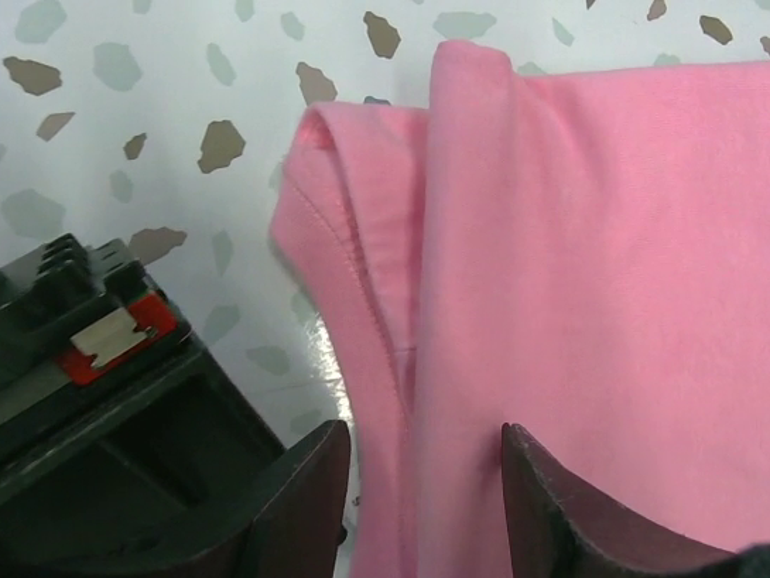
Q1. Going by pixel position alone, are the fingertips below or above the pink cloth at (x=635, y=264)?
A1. The fingertips appear below the pink cloth at (x=635, y=264) in the image.

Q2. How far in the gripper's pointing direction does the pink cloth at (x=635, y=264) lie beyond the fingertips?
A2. About 4.3 cm, forward only.

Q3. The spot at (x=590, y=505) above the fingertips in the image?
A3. No.

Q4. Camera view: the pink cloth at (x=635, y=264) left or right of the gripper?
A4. I'm going with right.

